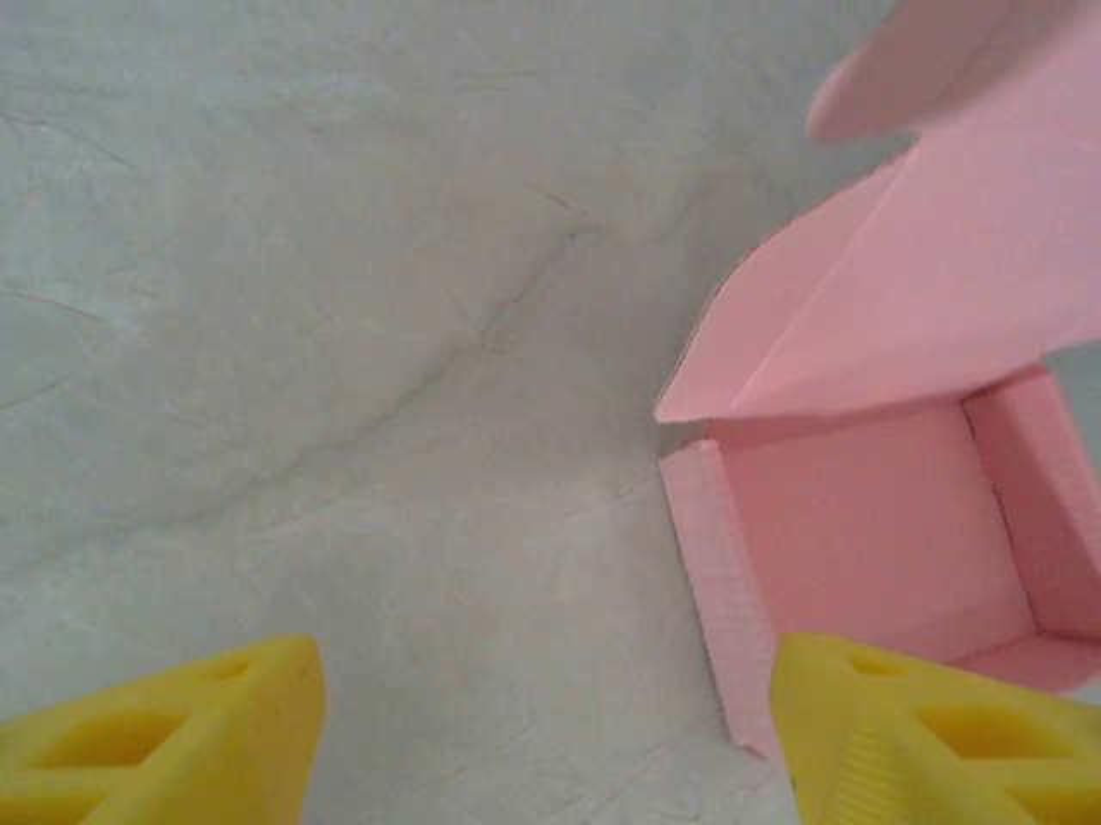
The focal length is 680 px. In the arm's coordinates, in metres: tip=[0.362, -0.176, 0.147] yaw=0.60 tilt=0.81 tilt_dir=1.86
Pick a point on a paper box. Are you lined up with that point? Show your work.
Paper box: pixel (885, 482)
Going straight down, the gripper lands at: (421, 648)
Offset right in the image ≈ 0.182 m
Offset up in the image ≈ 0.059 m
Image right, in the arm's axes = (cos(yaw), sin(yaw)) = (cos(0.60), sin(0.60)) = (0.825, 0.565)
Image up, in the arm's axes = (-sin(yaw), cos(yaw)) = (-0.565, 0.825)
Move = offset right × image right + offset up × image up = 0.182 × (0.825, 0.565) + 0.059 × (-0.565, 0.825) = (0.117, 0.152) m
Target = tip + move = (0.362, -0.176) + (0.117, 0.152) = (0.479, -0.024) m
Distance to move = √(0.117² + 0.152²) = 0.192 m
Lined up (within 0.02 m)? 0.192 ≥ 0.02, so no
